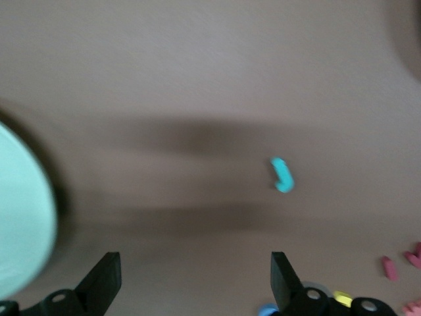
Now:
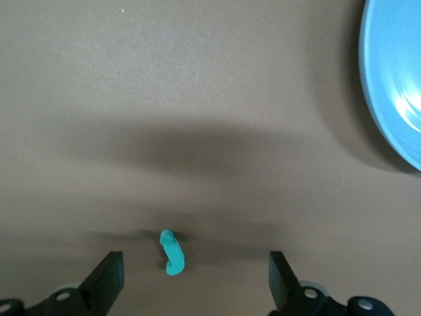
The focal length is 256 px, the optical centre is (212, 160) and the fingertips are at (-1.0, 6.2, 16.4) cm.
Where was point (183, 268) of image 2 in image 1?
[290, 184]
